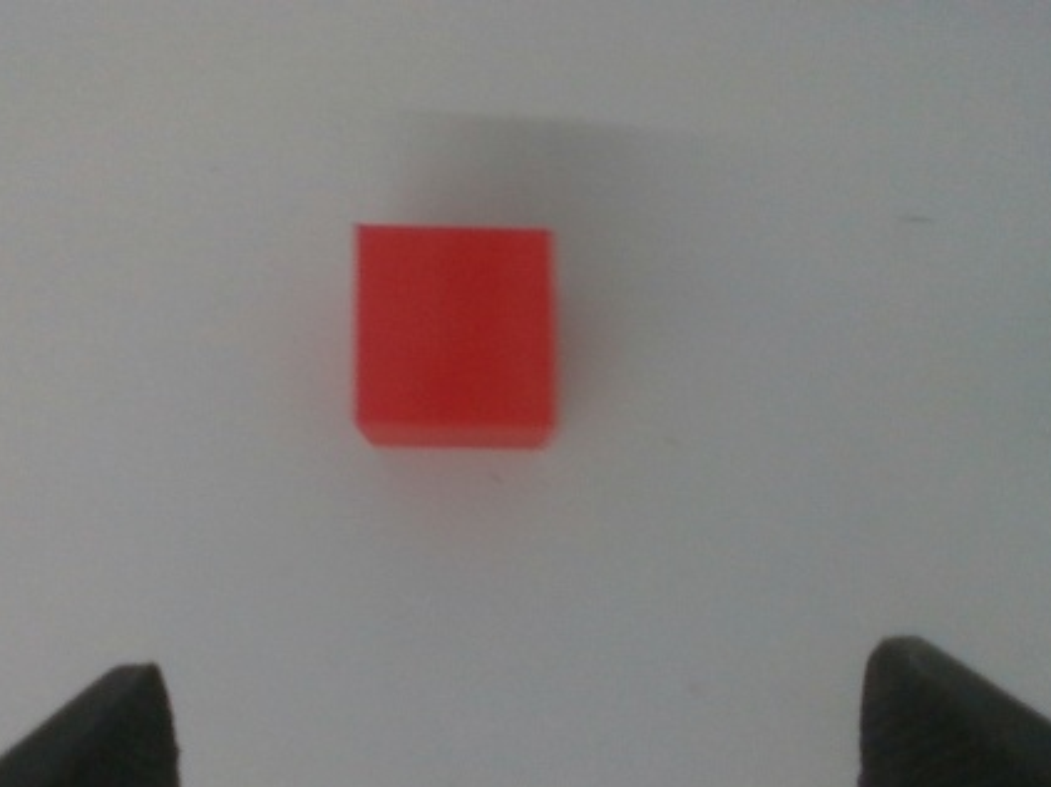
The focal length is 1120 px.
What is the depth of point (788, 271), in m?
0.344
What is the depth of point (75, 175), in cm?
33.9
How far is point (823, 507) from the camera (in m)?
0.330
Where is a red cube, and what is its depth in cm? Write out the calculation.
Location: (453, 333)
Endpoints: (354, 336), (555, 336)
Apparent size = 555 - 354 = 201 px
Actual size ~ 5.0 cm
Distance from the camera = focal length * actual size / apparent size = 1120 * 5.0 / 201 = 27.9 cm
